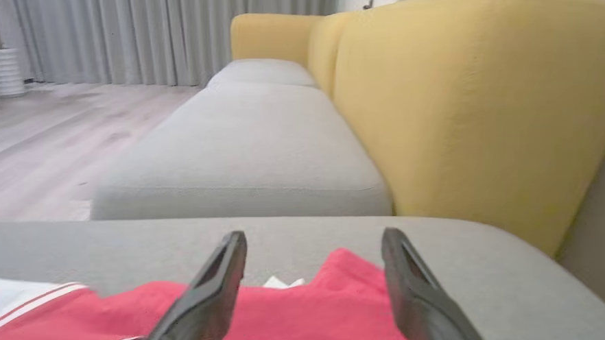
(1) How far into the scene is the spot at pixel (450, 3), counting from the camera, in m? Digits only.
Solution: 0.601
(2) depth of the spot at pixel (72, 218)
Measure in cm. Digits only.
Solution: 110.2
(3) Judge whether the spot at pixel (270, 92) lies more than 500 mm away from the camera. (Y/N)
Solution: Y
